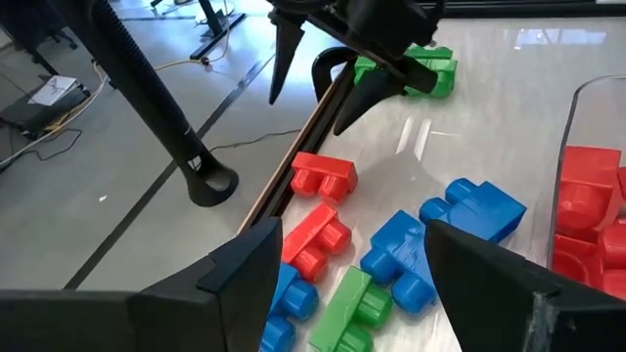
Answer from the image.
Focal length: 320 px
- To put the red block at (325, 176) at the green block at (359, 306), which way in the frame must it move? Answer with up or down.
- Down.
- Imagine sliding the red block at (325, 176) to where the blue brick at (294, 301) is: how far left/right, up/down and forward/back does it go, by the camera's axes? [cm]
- 2.5 centimeters left, then 9.5 centimeters down, then 7.4 centimeters back.
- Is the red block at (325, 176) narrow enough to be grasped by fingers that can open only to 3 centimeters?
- No.
